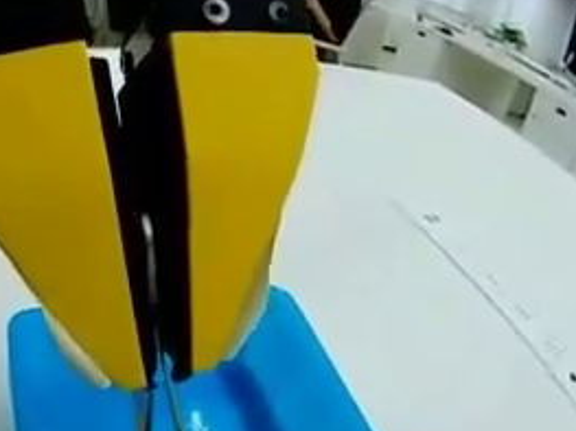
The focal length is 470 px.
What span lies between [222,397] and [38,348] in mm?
91

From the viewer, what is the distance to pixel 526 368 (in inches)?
11.60

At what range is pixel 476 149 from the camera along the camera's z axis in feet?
2.259

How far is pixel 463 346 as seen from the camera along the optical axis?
0.294 meters

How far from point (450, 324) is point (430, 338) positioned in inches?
1.07

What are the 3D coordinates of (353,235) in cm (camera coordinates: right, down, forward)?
(5.3, 1.5, 36.8)

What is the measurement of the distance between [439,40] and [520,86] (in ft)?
3.116

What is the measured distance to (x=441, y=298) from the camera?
331mm

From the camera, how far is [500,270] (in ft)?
1.303

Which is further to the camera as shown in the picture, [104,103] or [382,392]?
[382,392]

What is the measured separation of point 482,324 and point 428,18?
11.384 feet

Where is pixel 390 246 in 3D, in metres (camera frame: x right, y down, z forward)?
(0.085, 0.024, 0.371)

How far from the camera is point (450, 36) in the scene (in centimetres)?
284.8

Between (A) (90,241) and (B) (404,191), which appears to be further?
(B) (404,191)

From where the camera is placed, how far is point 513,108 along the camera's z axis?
340.1 centimetres

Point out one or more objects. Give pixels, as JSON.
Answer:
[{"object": "tweezers", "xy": [147, 421]}]

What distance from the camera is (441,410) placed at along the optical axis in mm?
242

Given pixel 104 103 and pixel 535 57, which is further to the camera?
pixel 535 57
